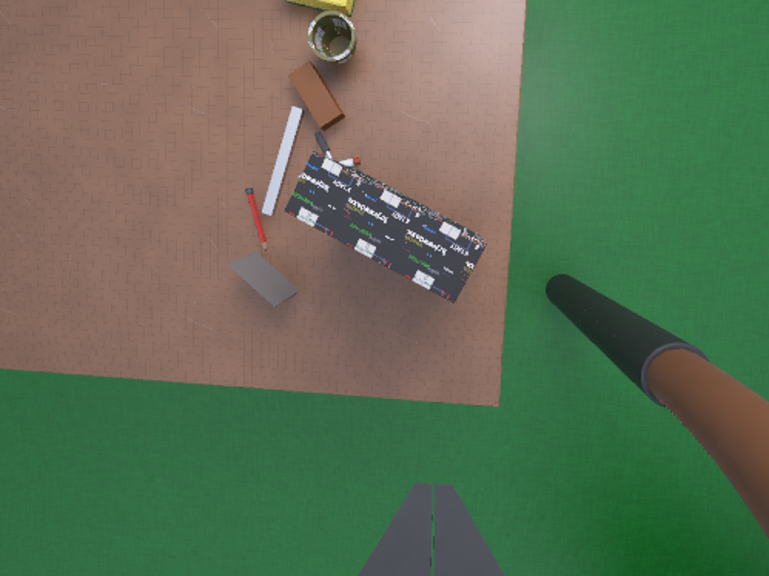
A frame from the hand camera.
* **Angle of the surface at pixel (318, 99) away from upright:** 90 degrees
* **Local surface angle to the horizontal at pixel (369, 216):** 0 degrees
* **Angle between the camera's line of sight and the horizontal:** 78 degrees
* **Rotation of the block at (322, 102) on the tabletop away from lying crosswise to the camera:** 58 degrees
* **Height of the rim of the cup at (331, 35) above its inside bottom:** 0.045 meters
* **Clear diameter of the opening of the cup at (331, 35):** 0.049 meters
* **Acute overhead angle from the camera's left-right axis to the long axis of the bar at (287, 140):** 72 degrees
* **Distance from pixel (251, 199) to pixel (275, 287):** 0.126 meters
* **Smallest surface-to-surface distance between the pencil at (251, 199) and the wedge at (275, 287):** 0.012 meters
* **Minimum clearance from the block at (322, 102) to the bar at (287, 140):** 0.009 meters
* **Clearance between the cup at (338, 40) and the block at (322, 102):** 0.016 meters
